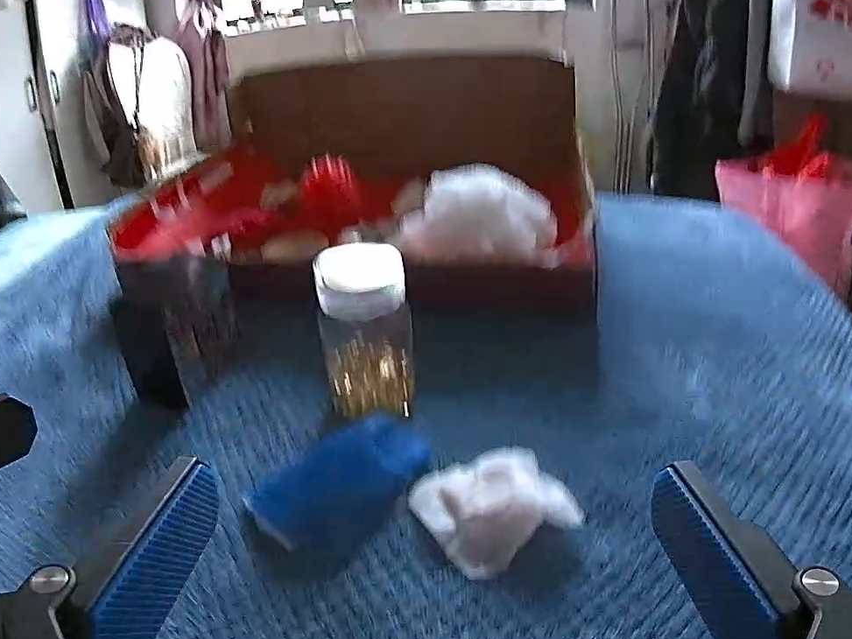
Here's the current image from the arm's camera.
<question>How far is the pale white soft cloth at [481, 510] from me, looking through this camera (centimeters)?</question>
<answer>Roughly 20.3 cm from the viewpoint.</answer>
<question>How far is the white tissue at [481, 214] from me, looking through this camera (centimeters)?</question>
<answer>Roughly 33.4 cm from the viewpoint.</answer>
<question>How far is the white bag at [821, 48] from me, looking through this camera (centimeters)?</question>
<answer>Roughly 69.5 cm from the viewpoint.</answer>
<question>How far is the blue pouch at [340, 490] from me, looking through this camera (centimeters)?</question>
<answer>Roughly 21.3 cm from the viewpoint.</answer>
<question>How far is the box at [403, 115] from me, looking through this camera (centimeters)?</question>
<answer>Roughly 53.4 cm from the viewpoint.</answer>
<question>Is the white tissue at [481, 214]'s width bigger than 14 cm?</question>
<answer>no</answer>
